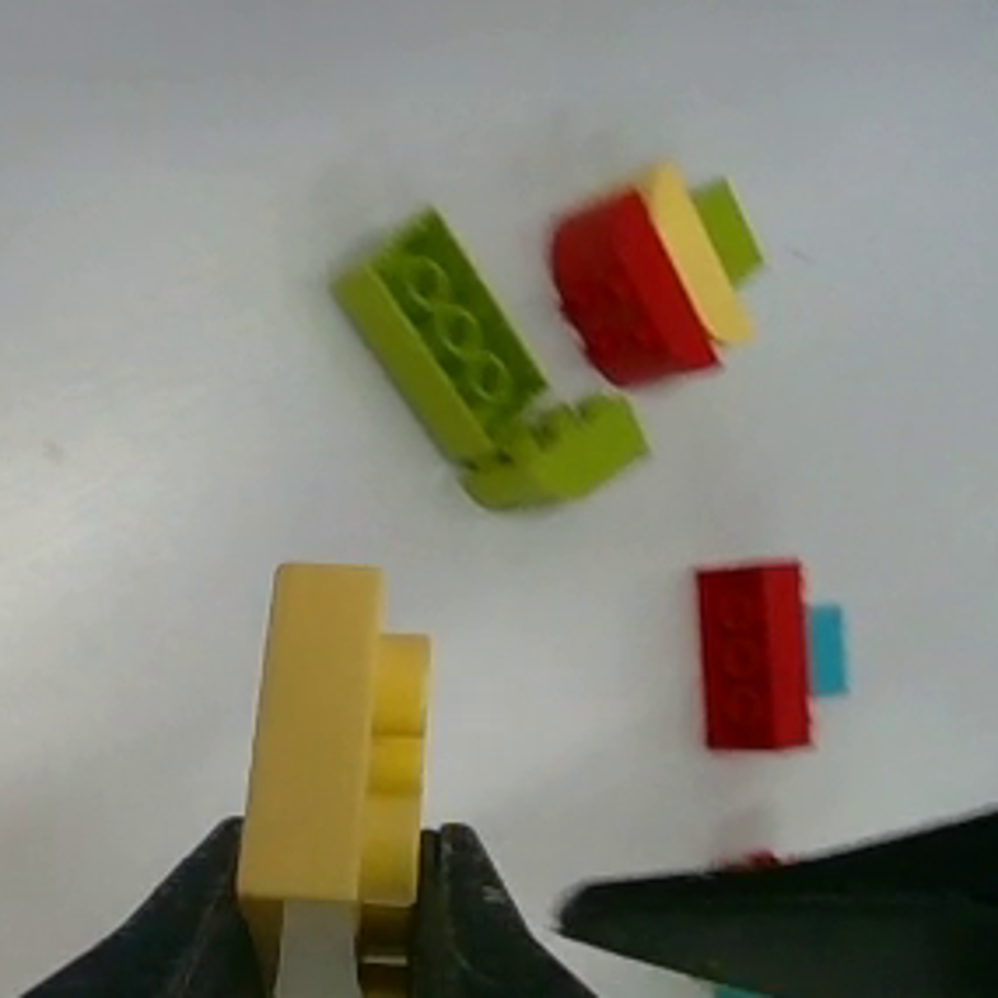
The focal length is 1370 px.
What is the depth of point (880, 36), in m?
0.53
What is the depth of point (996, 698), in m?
0.57
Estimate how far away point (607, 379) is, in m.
0.44
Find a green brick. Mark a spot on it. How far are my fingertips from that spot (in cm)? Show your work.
Where the fingertips would meet: at (327, 853), depth ≈ 14.9 cm
Green brick: at (418, 306), depth ≈ 37.5 cm
Forward = object depth - fingertip depth = 37.5 - 14.9 = 22.6 cm
Right of the fingertips ≈ 1.6 cm
Down from the fingertips ≈ -12.4 cm
Straight-line distance = √(forward² + right² + down²) = √(22.6² + 1.6² + (-12.4)²) = 25.8 cm
